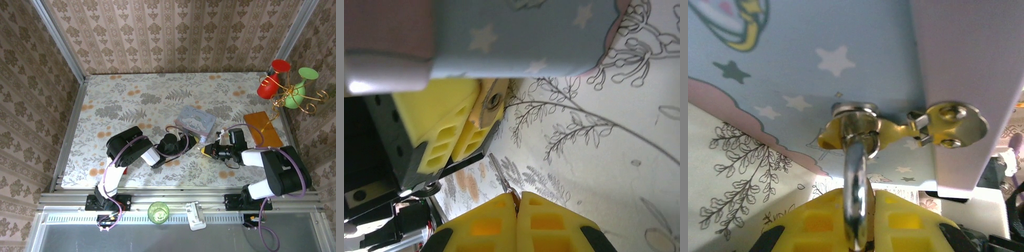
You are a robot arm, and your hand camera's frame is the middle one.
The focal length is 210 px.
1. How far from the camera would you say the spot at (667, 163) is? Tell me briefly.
It's roughly 0.060 metres from the lens.
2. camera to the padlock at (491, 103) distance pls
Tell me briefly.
Depth: 0.098 metres.
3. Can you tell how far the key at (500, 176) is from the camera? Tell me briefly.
Roughly 0.155 metres.
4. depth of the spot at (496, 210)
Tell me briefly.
Somewhere near 0.074 metres.
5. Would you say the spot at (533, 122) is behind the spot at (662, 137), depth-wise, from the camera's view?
yes
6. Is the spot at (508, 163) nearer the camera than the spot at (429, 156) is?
no
